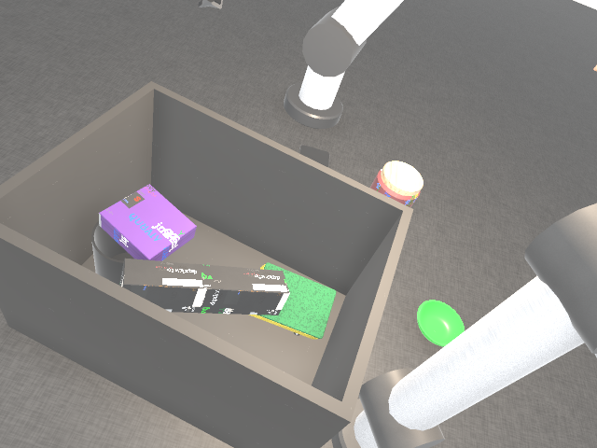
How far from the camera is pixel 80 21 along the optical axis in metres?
1.039

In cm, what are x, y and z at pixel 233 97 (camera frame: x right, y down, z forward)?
(-15.0, -29.3, 100.9)

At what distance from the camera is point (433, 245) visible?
34.27 inches

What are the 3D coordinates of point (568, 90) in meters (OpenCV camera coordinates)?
(0.999, -0.495, 1.610)

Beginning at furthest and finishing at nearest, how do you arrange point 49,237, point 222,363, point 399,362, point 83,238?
point 399,362, point 83,238, point 49,237, point 222,363

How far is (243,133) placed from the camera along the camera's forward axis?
58.7 cm

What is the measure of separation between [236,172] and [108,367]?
0.305m

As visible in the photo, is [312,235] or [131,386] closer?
[131,386]

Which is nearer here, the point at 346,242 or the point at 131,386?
the point at 131,386

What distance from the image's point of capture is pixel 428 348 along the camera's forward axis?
71.0cm

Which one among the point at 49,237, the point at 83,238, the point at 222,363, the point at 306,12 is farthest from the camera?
the point at 306,12

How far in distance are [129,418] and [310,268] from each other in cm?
33.6

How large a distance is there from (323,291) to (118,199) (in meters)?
0.333

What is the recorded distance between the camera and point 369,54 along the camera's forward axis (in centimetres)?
134.8

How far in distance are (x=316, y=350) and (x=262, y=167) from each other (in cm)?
28.2

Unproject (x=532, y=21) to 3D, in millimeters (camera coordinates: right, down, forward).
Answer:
(1094, -945, 2037)

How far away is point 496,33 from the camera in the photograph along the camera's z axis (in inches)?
70.83

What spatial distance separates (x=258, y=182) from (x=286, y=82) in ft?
1.856

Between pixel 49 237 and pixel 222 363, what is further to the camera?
pixel 49 237

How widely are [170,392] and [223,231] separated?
304 mm

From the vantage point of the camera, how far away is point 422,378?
43.8 centimetres

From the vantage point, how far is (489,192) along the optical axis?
3.423 ft

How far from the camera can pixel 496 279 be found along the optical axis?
858mm
